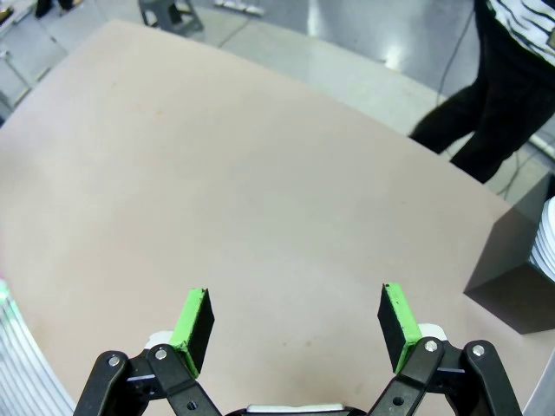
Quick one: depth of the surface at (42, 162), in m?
About 0.507 metres
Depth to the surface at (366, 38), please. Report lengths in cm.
About 182.3 centimetres
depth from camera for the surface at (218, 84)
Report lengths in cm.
About 50.8 centimetres
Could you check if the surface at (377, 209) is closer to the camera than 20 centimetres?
No
